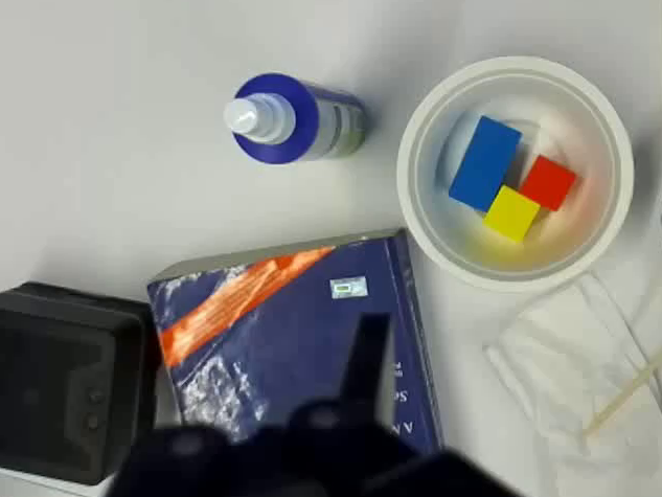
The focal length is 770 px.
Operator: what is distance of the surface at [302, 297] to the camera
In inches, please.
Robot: ~21.6 inches.
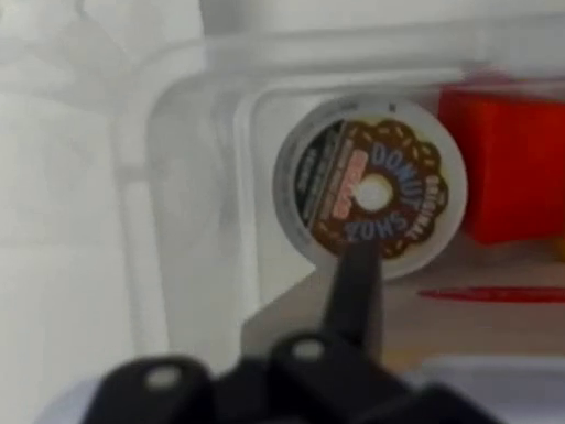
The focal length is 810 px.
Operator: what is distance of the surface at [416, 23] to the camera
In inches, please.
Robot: ~9.5 inches.
